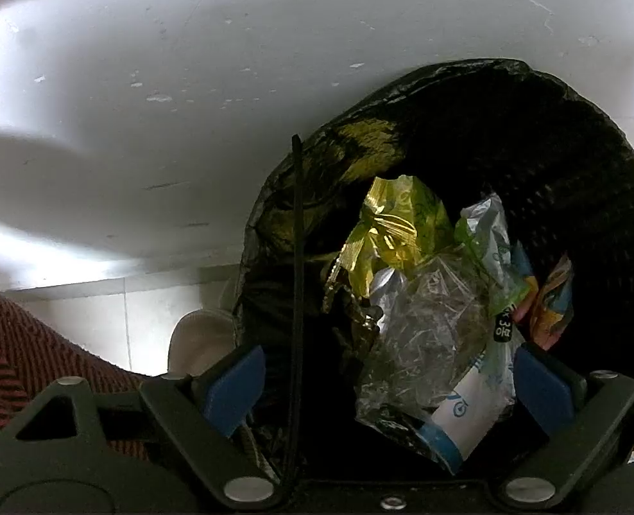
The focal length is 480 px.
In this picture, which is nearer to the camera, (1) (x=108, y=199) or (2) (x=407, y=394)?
(2) (x=407, y=394)

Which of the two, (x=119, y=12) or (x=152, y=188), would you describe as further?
(x=152, y=188)

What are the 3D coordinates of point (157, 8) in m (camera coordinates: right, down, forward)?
(-0.075, -0.109, 0.186)

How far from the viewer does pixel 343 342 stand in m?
0.362

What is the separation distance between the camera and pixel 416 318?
13.47 inches

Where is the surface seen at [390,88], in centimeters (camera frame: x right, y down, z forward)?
(3.9, -9.4, 25.2)

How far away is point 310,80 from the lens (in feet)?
0.855

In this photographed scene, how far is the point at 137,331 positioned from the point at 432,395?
0.466 meters

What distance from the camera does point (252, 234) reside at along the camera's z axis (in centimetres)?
24.9

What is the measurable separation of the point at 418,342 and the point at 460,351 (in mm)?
32

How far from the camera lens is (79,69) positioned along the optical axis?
0.216 m

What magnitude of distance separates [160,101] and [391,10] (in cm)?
14.1

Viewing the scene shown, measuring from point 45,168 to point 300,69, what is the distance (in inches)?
8.11

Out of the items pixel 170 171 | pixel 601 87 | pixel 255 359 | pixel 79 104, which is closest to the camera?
pixel 255 359

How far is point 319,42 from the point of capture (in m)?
0.227

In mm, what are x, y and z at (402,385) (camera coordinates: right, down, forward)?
(59, 93, 334)

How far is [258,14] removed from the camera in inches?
7.94

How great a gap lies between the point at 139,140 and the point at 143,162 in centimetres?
3.1

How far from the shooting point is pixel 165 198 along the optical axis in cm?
39.4

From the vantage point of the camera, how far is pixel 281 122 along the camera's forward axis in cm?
30.2

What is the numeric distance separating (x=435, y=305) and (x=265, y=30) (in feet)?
0.740

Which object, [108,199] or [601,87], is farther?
[108,199]

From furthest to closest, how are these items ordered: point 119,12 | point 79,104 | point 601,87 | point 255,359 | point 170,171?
point 170,171 > point 601,87 > point 79,104 > point 119,12 > point 255,359
